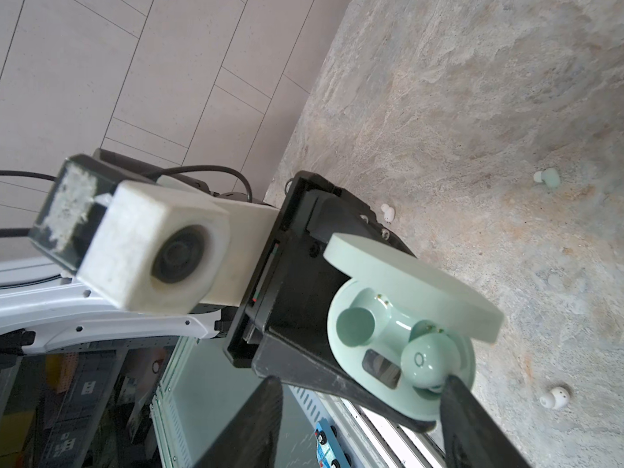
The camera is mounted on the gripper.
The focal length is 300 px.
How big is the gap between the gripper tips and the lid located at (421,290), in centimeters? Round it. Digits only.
4

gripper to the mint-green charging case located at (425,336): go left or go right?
right

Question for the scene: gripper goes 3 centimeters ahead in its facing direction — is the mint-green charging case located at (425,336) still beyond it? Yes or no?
no

